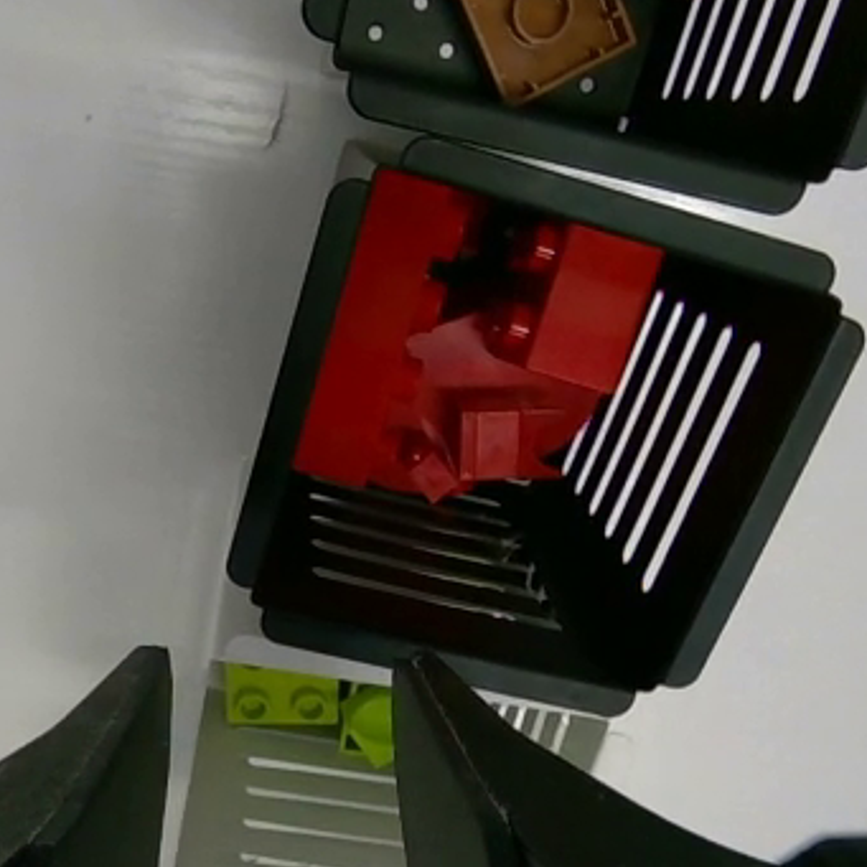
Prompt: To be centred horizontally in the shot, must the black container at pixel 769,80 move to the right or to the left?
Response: left

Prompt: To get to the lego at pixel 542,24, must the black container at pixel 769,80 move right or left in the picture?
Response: left

